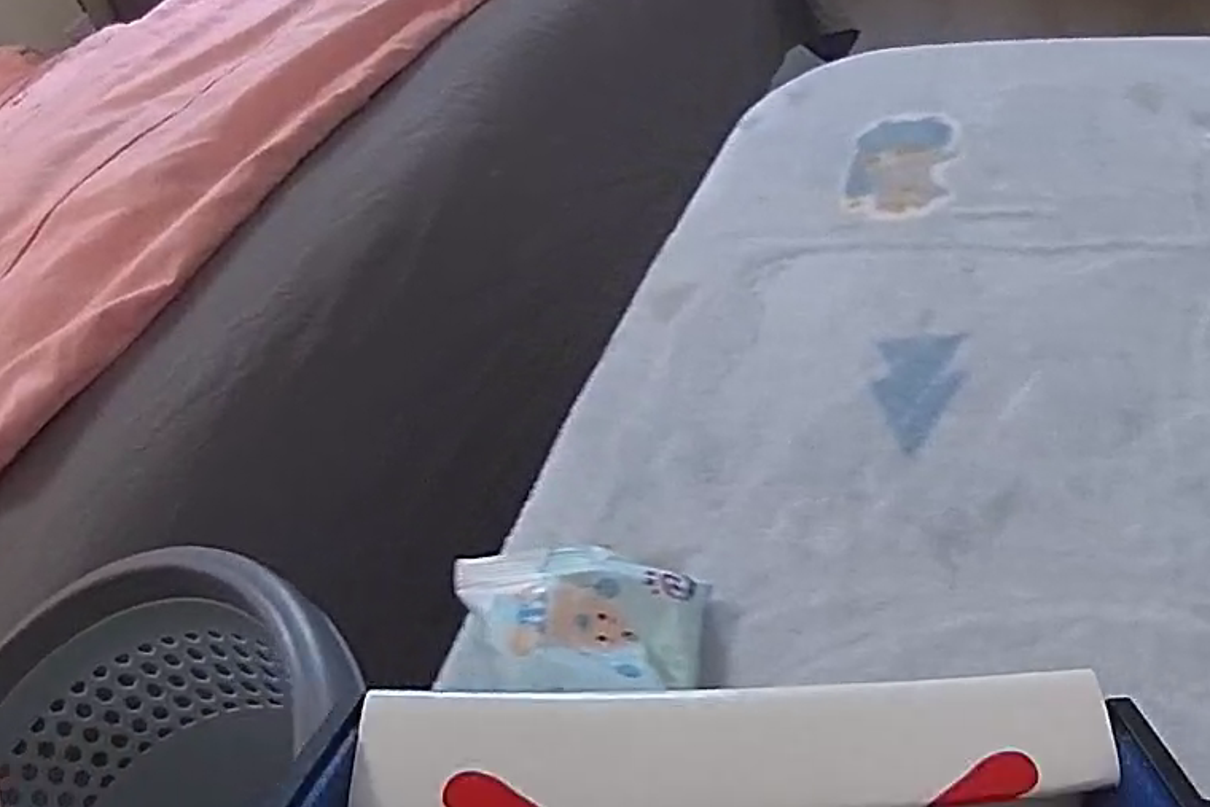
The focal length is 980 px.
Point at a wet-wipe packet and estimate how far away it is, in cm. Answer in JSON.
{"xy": [572, 615], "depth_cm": 25.0}
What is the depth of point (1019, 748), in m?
0.102
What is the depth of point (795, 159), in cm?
44.4
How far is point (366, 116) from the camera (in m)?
0.596
